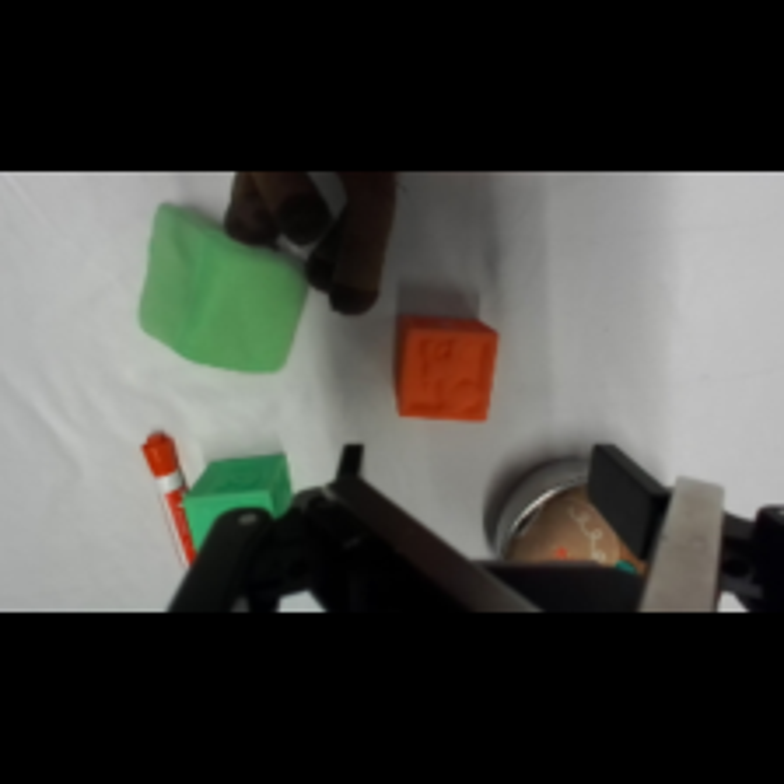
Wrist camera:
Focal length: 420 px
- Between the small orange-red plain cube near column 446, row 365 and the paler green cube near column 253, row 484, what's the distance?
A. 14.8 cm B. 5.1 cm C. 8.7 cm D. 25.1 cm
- A
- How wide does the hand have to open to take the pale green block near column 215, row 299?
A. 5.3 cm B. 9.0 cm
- B
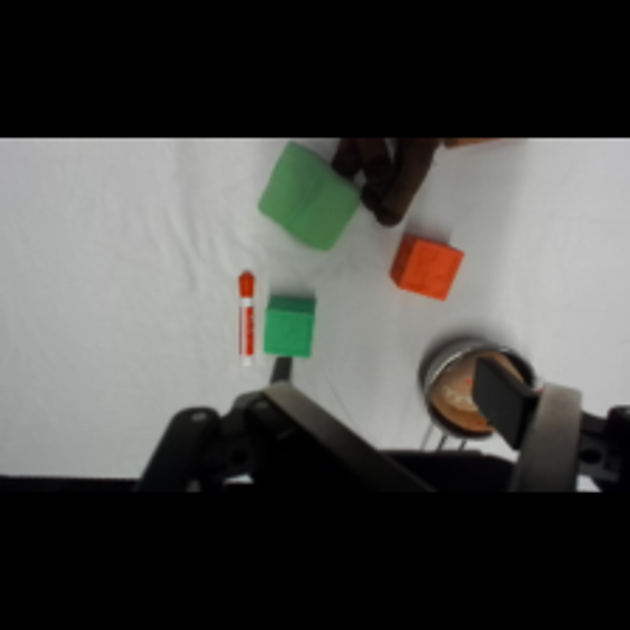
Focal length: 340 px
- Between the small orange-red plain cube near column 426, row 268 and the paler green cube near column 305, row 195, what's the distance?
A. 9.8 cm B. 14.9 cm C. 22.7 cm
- B
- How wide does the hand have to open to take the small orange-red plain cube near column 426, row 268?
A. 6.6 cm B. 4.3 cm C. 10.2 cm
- A
